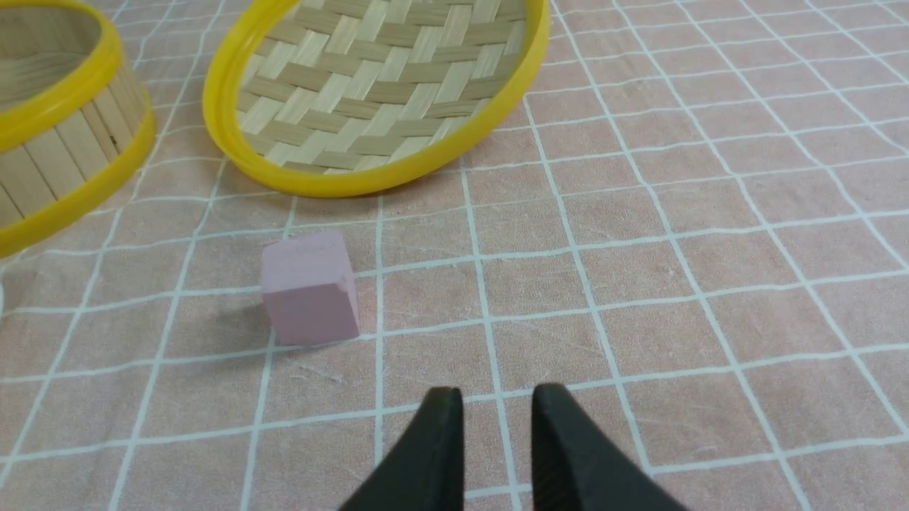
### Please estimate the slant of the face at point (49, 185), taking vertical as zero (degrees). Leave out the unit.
0

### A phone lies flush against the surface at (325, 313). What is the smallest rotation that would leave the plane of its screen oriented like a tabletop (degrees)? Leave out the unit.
89

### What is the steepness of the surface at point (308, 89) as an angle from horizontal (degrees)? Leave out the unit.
15

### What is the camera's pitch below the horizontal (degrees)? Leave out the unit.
42

